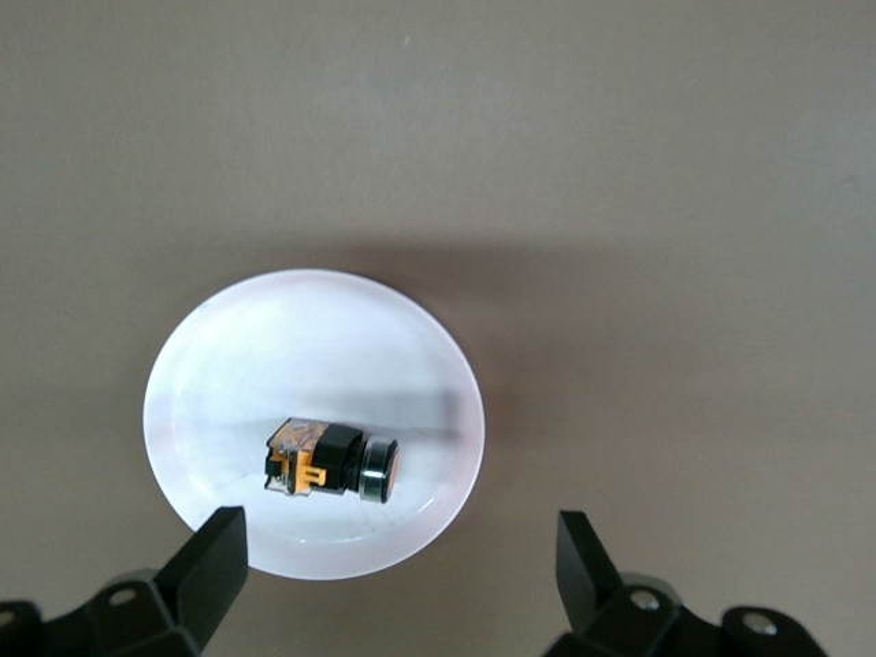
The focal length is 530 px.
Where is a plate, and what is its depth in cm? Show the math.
Pixel: (296, 342)
Opposite edges: (173, 333), (458, 512)
Size in pixels = √((458 - 173)² + (512 - 333)²) = 337 px
Real size ≈ 18.3 cm
Distance = focal length × real size / size in pixels = 530 × 18.3 / 337 = 28.8 cm
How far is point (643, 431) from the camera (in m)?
0.317
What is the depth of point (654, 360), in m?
0.306
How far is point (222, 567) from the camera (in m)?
0.133
